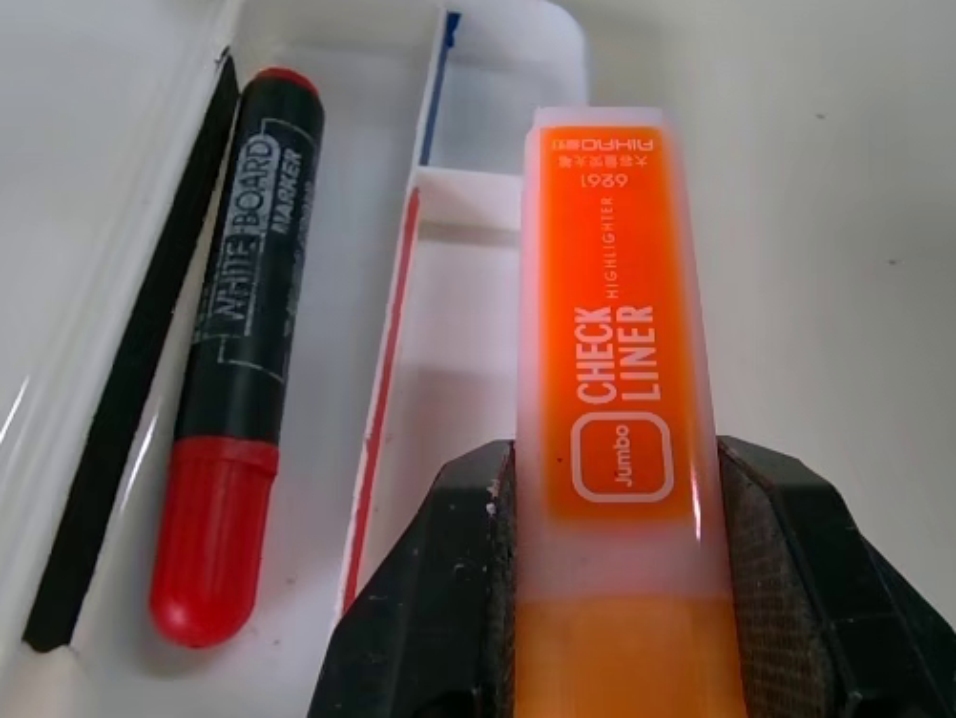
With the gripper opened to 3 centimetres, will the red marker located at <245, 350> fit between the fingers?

Yep

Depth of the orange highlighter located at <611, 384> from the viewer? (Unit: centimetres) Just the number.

10.0

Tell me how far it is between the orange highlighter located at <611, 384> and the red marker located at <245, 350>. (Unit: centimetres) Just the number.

7.4

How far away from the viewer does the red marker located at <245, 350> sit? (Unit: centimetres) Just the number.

13.8

